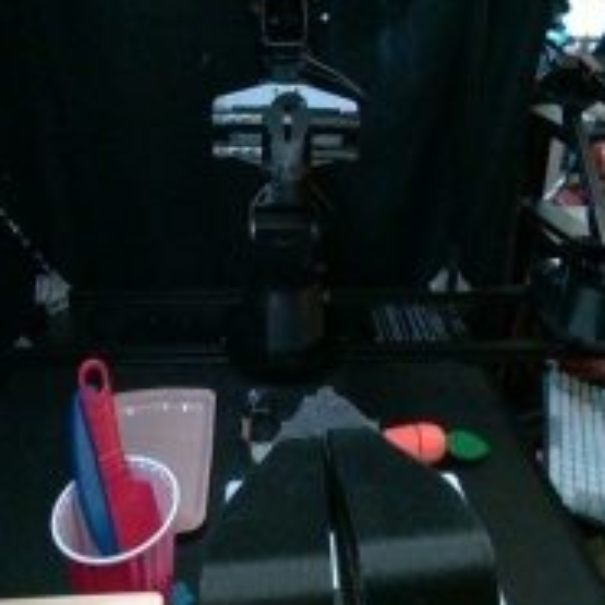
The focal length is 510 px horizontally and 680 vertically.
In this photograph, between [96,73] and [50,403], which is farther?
[96,73]

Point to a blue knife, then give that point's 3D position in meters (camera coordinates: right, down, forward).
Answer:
(93,472), at (-0.166, 0.101, 0.395)

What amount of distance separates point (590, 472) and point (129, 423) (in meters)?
0.668

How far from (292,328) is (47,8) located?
21.47 inches

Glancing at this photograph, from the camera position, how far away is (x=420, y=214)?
0.918m

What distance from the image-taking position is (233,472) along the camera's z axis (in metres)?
0.578

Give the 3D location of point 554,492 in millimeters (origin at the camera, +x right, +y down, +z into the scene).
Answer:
(285, 161, 556)

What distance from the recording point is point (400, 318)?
871 millimetres

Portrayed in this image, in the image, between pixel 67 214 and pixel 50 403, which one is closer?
pixel 50 403

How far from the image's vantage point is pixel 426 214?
918mm

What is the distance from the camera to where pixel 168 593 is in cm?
41.5

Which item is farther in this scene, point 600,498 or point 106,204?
point 106,204

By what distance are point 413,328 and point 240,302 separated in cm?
30.3

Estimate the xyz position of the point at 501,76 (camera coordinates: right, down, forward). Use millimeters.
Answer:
(327, -276, 836)

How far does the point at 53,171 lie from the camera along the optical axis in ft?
2.887

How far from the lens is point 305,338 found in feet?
2.434

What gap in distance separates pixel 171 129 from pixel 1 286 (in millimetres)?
328

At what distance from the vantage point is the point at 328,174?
88.6 cm
